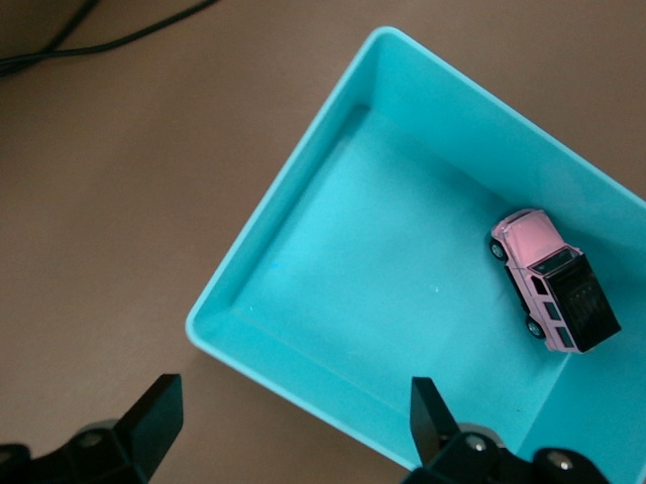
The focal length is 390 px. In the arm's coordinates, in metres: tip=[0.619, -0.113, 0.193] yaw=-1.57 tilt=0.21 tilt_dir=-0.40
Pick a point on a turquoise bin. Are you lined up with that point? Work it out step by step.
Turquoise bin: pixel (359, 282)
Where the gripper would land: (295, 334)
Gap right in the image: about 0.052 m
Gap up in the image: about 0.039 m
Image right, in the arm's axes = (cos(yaw), sin(yaw)) = (cos(-1.57), sin(-1.57)) = (0.001, -1.000)
Image up, in the arm's axes = (-sin(yaw), cos(yaw)) = (1.000, 0.001)
Move = gap right * image right + gap up * image up = 0.052 * (0.001, -1.000) + 0.039 * (1.000, 0.001) = (0.039, -0.052) m
Goal = tip + move = (0.619, -0.113) + (0.039, -0.052) = (0.658, -0.165) m
Distance to move = sqrt(0.039^2 + (-0.052)^2) = 0.065 m
Lined up (within 0.02 m)? 0.065 >= 0.02, so no
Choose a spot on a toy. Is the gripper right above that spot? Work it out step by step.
Toy: pixel (563, 301)
Where the gripper would land: (295, 334)
Gap right in the image: about 0.187 m
Gap up in the image: about 0.024 m
Image right, in the arm's axes = (cos(yaw), sin(yaw)) = (cos(-1.57), sin(-1.57)) = (0.001, -1.000)
Image up, in the arm's axes = (-sin(yaw), cos(yaw)) = (1.000, 0.001)
Move = gap right * image right + gap up * image up = 0.187 * (0.001, -1.000) + 0.024 * (1.000, 0.001) = (0.024, -0.187) m
Goal = tip + move = (0.619, -0.113) + (0.024, -0.187) = (0.643, -0.300) m
Distance to move = sqrt(0.024^2 + (-0.187)^2) = 0.189 m
Lined up (within 0.02 m)? 0.189 >= 0.02, so no
